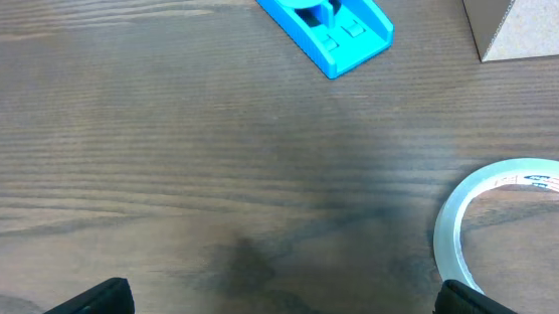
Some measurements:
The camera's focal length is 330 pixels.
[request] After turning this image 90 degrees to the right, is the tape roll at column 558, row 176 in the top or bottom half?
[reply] bottom
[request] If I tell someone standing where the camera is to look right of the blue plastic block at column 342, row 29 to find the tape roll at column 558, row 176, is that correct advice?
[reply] yes
